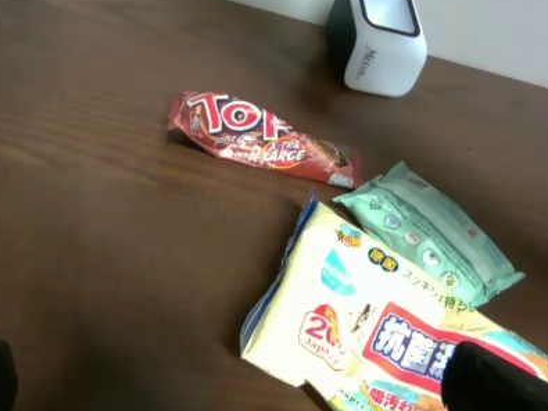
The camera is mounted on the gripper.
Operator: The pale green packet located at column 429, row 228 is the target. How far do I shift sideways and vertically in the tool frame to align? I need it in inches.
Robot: 6 right, 3 down
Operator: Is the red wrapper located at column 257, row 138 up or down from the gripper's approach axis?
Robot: down
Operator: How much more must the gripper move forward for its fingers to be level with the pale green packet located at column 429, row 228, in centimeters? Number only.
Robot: 21
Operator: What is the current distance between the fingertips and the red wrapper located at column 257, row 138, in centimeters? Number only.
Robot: 26
